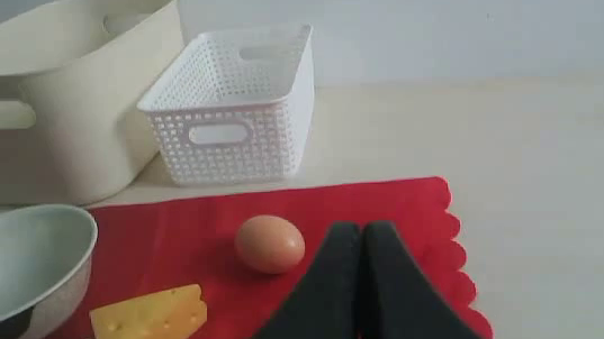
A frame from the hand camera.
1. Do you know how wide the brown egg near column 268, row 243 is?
roughly 5.2 centimeters
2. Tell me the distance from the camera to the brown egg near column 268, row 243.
Estimated at 40.9 centimeters.
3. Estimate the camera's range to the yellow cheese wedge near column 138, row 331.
Close to 35.1 centimeters.
